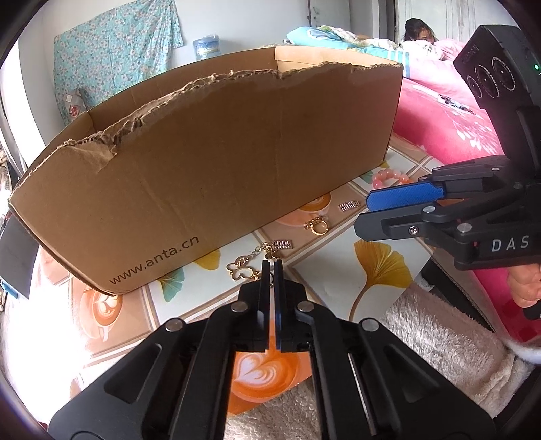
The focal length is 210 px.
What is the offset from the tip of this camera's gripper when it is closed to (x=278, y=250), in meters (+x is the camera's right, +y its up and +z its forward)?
(0.005, 0.008, 0.029)

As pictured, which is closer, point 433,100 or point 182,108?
point 182,108

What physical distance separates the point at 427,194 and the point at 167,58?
7.342ft

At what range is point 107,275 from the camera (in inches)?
4.52

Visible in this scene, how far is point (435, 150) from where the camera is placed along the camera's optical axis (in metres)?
0.244

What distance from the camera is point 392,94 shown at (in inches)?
5.86

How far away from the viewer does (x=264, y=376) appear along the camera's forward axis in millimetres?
100

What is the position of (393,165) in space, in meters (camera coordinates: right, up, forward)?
(0.144, 0.060, 0.211)

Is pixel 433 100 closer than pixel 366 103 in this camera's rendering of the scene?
No

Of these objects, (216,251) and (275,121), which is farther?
(216,251)

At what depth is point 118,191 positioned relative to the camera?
89 millimetres

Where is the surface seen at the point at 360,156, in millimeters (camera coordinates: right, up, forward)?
(87, 58, 184)

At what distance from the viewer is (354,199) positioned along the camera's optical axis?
18.7 centimetres

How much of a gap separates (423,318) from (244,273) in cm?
16.8

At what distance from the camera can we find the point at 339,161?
6.72 inches

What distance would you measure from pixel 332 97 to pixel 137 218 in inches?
5.75

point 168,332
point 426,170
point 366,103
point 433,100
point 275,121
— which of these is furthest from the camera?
point 433,100

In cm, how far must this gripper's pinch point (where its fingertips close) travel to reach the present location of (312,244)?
4.5

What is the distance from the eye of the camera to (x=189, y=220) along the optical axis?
0.131 m

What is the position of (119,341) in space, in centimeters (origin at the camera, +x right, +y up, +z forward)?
(-12.3, -10.1, 11.0)

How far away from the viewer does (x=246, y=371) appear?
0.103 m

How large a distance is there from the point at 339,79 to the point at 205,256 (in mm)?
166

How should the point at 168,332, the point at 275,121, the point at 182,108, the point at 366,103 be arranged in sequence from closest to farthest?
the point at 168,332 → the point at 182,108 → the point at 275,121 → the point at 366,103

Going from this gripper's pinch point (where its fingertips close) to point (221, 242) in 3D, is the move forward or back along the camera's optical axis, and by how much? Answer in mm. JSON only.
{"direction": "forward", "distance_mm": 32}

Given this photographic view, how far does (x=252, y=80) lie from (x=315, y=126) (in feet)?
0.191

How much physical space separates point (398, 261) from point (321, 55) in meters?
0.251

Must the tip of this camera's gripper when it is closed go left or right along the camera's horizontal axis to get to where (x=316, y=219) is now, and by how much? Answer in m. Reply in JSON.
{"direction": "right", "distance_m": 0.038}
